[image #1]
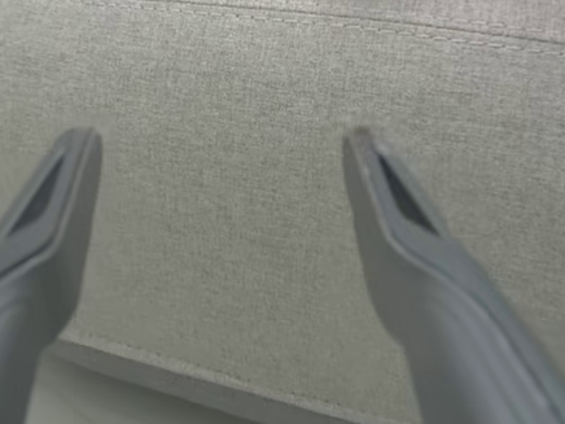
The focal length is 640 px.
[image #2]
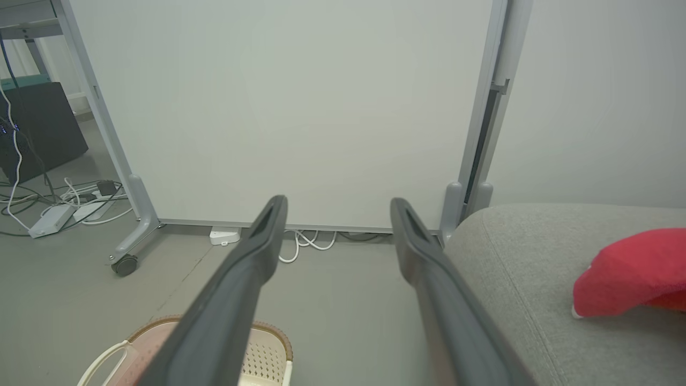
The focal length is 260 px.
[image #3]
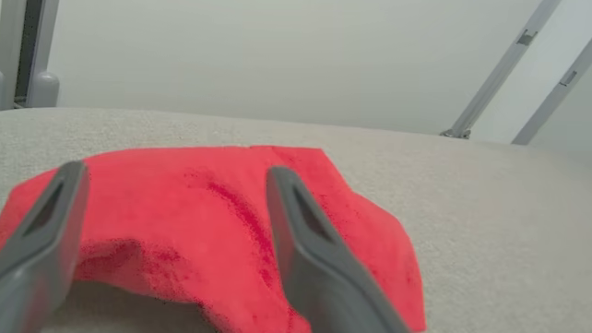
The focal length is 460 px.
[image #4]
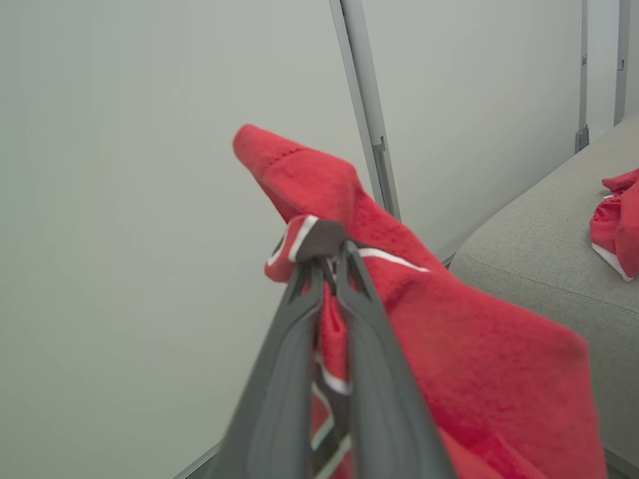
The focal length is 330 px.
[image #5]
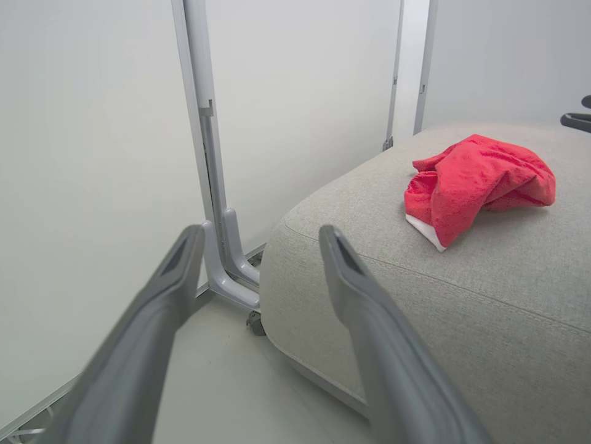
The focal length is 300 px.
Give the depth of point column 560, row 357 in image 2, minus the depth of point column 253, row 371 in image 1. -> -14.7cm
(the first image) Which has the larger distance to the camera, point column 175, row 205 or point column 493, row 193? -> point column 175, row 205
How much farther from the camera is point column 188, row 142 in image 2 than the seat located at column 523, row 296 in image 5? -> 41.8cm
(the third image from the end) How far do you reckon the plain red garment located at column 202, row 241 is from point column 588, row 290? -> approximately 40.9cm
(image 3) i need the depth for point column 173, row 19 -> approximately 66.8cm
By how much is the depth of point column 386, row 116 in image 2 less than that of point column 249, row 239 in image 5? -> 20.9cm
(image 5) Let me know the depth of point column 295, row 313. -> approximately 45.3cm
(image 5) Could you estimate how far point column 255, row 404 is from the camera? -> approximately 55.1cm
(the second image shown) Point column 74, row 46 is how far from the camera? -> approximately 61.8cm
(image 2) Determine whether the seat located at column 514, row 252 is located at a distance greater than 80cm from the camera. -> no
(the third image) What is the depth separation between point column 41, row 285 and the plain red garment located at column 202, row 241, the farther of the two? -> approximately 10.8cm
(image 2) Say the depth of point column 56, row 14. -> approximately 59.6cm
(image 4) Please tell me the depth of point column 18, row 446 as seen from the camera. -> approximately 47.8cm
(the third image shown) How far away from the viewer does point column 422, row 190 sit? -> approximately 49.1cm
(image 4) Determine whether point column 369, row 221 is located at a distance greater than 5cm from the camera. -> yes
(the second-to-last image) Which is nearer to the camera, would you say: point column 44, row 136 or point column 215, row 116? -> point column 44, row 136
